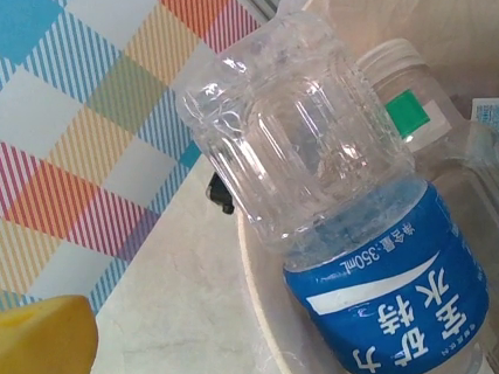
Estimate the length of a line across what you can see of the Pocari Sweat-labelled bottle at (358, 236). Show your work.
Physical size ≈ 6.0 cm
Opposite edges: (286, 283), (434, 189)
Size in pixels = √((434 − 286)² + (283 − 189)²) = 175 px
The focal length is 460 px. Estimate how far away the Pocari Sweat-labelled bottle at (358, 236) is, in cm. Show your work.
Distance = focal length × physical size / size in pixels = 460 × 6.0 / 175 = 15.8 cm
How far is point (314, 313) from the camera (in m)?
0.152
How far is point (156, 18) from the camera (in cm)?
63.9
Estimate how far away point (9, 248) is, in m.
0.591
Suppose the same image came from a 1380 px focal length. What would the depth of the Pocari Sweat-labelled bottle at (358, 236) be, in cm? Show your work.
Distance = focal length × physical size / size in pixels = 1380 × 6.0 / 175 = 47.3 cm
